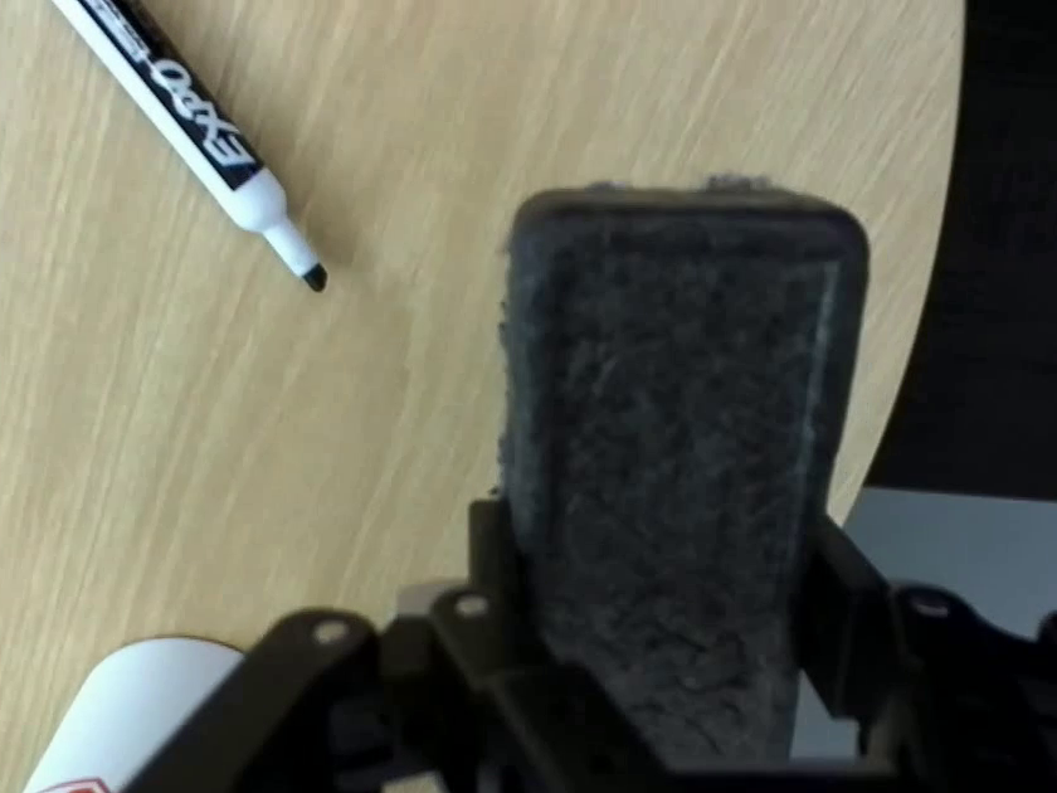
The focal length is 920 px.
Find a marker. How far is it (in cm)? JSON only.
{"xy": [126, 39], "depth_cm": 23.5}
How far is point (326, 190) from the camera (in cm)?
26.7
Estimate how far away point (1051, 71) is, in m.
1.007
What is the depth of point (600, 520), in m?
0.141
